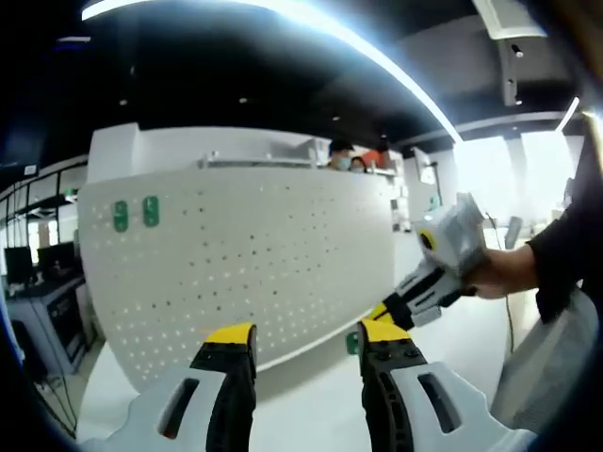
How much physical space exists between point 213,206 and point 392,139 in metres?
4.780

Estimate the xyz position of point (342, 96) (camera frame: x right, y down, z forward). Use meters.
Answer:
(0.562, -1.982, 2.461)

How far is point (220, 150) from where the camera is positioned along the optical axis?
8.010 ft

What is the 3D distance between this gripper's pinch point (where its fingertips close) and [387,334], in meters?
0.060

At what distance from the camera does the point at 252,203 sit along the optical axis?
31.5 centimetres

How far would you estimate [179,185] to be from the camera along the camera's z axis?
24.7 centimetres

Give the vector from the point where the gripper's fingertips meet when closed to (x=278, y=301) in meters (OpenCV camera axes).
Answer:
(-0.044, 0.077, 0.215)

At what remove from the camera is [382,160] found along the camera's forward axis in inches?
179.45

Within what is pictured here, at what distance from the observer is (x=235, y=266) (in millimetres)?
298

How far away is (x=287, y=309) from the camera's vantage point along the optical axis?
351mm

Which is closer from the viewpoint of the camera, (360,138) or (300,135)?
(300,135)

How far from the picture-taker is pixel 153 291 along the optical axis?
220 millimetres

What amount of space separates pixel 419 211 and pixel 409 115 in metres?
2.448

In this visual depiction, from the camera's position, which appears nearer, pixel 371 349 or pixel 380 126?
pixel 371 349

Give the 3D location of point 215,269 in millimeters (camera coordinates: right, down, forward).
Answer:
(-135, 60, 279)

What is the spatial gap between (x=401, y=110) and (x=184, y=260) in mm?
4033

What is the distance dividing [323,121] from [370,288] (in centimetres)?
316.8

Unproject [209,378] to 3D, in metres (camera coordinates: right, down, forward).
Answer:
(-0.034, 0.053, 0.051)

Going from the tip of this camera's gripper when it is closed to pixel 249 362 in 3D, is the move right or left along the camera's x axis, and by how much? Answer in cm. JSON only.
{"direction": "left", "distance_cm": 2.2}

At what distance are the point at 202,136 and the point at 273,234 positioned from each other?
2717 mm

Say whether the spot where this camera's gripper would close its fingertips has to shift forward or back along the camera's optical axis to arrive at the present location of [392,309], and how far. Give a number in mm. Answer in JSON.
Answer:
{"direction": "forward", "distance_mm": 77}

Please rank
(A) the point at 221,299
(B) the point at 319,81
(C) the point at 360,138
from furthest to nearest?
(C) the point at 360,138, (B) the point at 319,81, (A) the point at 221,299

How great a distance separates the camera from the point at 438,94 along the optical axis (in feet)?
7.476

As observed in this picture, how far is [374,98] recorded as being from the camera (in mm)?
2566

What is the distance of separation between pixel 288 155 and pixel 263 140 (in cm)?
47.0

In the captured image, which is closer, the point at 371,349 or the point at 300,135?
the point at 371,349

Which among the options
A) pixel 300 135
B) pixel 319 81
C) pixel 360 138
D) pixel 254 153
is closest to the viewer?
pixel 319 81
